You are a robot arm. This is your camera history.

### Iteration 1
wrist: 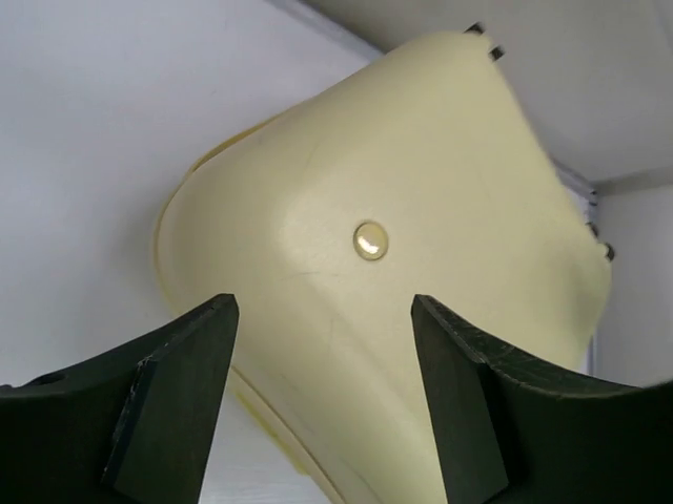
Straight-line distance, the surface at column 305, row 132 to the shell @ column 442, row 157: 12.3cm.

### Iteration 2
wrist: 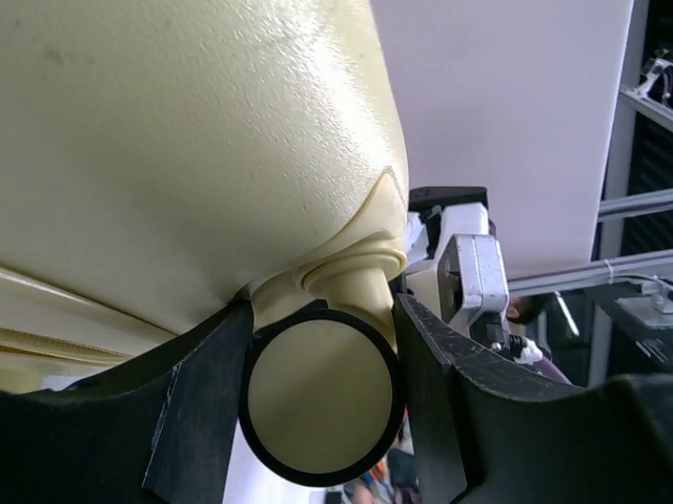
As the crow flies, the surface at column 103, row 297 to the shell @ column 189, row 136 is 5.8cm.
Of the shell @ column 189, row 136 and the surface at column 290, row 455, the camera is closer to the shell @ column 189, row 136.
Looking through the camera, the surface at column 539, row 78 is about 56.7cm away.
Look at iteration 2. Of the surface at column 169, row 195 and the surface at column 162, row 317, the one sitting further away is the surface at column 162, row 317.
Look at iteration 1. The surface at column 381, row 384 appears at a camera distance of 27.6cm.
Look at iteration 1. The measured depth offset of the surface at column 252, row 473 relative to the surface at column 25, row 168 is 6.4cm.
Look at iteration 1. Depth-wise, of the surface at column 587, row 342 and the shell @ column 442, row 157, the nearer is the shell @ column 442, row 157.
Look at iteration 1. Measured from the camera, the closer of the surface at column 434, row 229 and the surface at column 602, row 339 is the surface at column 434, row 229.
